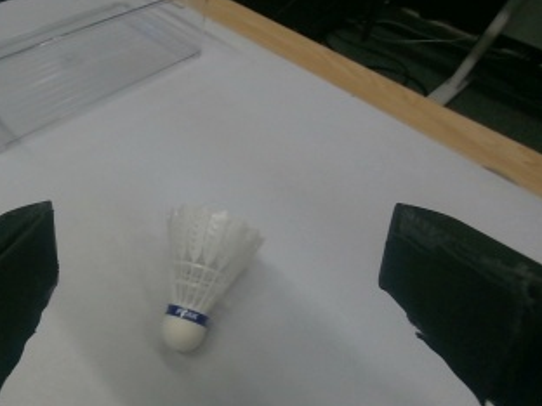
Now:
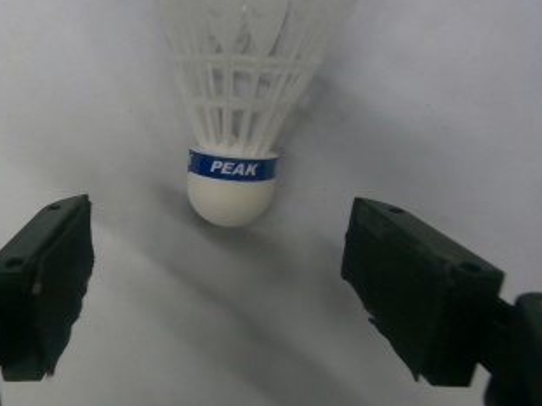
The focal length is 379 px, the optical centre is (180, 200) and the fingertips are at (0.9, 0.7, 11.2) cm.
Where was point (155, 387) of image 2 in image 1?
out of view
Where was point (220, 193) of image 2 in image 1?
[178, 325]
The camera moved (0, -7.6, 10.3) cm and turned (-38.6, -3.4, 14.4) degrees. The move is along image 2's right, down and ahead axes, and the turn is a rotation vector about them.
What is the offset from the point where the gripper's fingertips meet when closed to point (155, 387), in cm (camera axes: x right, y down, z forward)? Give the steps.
Match in image 1: out of view, so can't triangulate
Depth ≈ 13.0 cm
Right of the camera = (x - centre x) × depth / focal length = (155 - 180) × 13.0 / 379 = -0.9 cm
Down from the camera = (y - centre y) × depth / focal length = (387 - 200) × 13.0 / 379 = 6.4 cm
Offset = (right, down, depth) - fingertips = (-0.9, 6.4, 13.0) - (0.9, 0.7, 11.2) = (-1.8, 5.7, 1.8) cm
Between the fingers? no
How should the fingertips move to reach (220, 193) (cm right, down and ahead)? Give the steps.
Match in image 1: (178, 325)
Lens distortion: small
With the camera's turn undone = (178, 325) rotated by (38.6, 3.4, -14.4) degrees = (199, 56)
Disparity in y = 56 - 193 = -137 px
Pixels from centre = 56 - 200 = -144 px
Depth = (focal length × move down - pixels from centre × move ahead) / disparity = (379 × (-7.6) - (-144) × 10.3) / (-137) = (-2880.4 - (-1483.2)) / (-137) = -1397.2 / (-137) = 10.2 cm
Right of the camera = (x - centre x) × depth / focal length = (220 - 180) × 10.2 / 379 = 1.1 cm
Down from the camera = (y - centre y) × depth / focal length = (193 - 200) × 10.2 / 379 = -0.2 cm
Offset = (right, down, depth) - fingertips = (1.1, -0.2, 10.2) - (0.9, 0.7, 11.2) = (0.2, -0.9, -1.0) cm
Between the fingers? maybe
